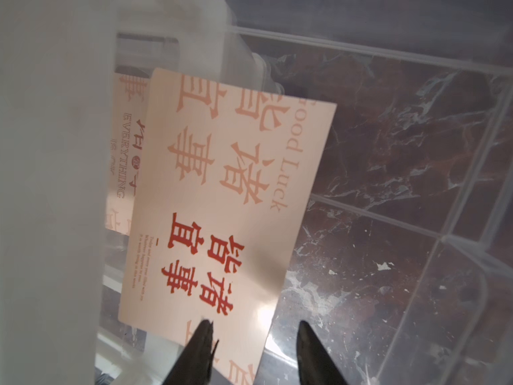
how long is the thing, the beige card near x=233, y=147
Report lengths in centimetres. Just the number.
Answer: 14.1
Depth to the beige card near x=233, y=147, please. Report lengths in centimetres. Just the number.
Answer: 11.0
